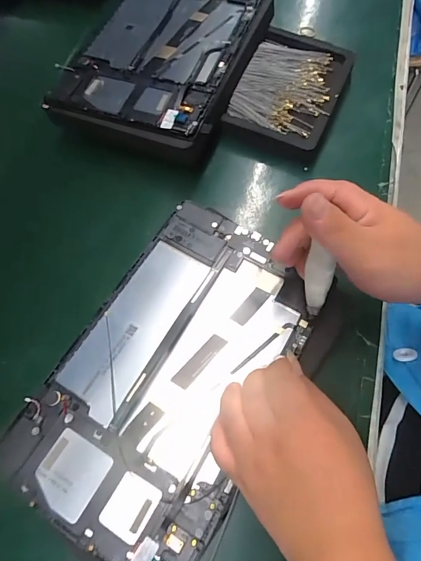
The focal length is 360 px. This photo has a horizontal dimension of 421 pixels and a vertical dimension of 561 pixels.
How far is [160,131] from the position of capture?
0.323 meters

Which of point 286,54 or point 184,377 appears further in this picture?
point 286,54

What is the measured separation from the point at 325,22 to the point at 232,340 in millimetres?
417

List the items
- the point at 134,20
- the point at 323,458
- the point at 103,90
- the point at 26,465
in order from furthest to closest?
the point at 134,20 > the point at 103,90 > the point at 26,465 > the point at 323,458

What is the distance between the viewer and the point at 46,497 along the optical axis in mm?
248

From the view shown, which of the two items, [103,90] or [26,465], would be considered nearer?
[26,465]

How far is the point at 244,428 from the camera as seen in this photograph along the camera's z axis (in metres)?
0.220

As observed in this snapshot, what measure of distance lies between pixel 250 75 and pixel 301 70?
57 millimetres

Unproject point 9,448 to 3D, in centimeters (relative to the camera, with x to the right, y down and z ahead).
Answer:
(-13.0, 11.0, 26.0)

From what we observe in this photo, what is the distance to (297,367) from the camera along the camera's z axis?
24.6cm

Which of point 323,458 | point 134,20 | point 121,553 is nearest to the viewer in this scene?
point 323,458

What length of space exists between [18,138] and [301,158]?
0.460m

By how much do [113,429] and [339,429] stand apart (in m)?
0.147

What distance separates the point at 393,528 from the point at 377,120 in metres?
0.366

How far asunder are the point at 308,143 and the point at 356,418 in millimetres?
253

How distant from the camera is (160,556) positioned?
0.228 metres

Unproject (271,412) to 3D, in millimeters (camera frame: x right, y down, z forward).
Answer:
(37, 78, 214)

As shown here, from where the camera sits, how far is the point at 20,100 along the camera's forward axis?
1.777ft

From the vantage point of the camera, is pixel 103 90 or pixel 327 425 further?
pixel 103 90

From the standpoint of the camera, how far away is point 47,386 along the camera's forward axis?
0.892 ft

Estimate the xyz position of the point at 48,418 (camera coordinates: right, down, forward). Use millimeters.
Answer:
(-109, 94, 267)

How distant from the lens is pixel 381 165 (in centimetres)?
35.0

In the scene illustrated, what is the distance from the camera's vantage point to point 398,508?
0.761 feet
